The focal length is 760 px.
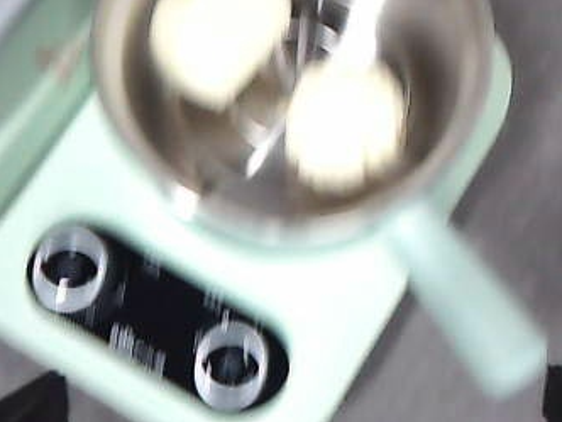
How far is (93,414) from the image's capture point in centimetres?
40.5

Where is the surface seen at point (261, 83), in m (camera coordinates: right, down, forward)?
(-0.008, -0.055, 0.331)

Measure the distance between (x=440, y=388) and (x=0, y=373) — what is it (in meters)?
0.234

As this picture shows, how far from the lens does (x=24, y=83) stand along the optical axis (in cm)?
34.3

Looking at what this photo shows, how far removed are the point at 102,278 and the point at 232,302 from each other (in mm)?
60

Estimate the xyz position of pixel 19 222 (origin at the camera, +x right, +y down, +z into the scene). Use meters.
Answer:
(-0.124, 0.006, 0.368)

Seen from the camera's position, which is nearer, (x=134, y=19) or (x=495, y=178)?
(x=134, y=19)

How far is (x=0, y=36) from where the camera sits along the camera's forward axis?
1.024ft

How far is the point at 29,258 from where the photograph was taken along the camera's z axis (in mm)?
365

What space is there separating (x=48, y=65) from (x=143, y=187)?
2.76 inches

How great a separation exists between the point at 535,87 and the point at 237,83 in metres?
0.202

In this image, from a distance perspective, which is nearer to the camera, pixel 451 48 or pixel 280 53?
pixel 451 48

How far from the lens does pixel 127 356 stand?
14.01 inches

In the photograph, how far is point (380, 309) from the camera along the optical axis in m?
0.361

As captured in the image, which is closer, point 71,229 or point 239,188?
point 239,188

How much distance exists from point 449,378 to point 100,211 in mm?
203

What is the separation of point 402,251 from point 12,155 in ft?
0.595

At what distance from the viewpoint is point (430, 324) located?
0.414 metres

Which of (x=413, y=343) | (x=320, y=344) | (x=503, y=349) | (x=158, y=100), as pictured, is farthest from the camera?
(x=413, y=343)

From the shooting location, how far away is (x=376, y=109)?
0.309m

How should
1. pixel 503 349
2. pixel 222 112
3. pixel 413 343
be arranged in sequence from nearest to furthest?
pixel 503 349 < pixel 222 112 < pixel 413 343

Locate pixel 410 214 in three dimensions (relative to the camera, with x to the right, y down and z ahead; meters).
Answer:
(0.052, 0.001, 0.302)

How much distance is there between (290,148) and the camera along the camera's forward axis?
31.8 centimetres
